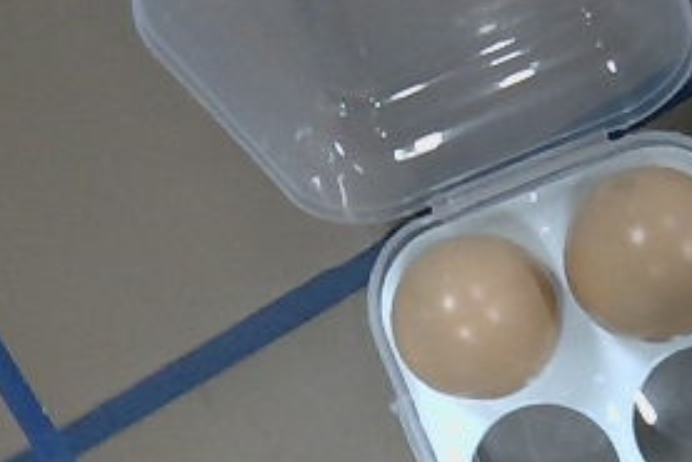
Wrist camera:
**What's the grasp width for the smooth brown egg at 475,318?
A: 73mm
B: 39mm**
B: 39mm

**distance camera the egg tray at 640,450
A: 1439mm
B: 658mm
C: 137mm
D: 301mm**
D: 301mm

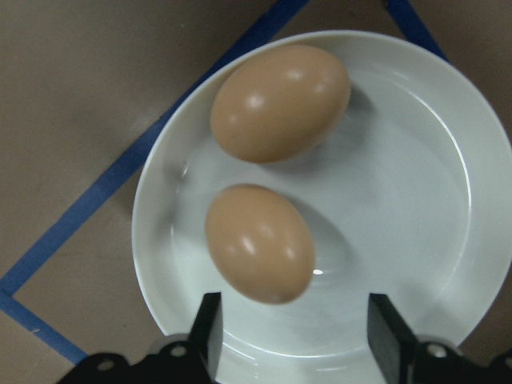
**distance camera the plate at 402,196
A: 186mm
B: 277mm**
A: 186mm

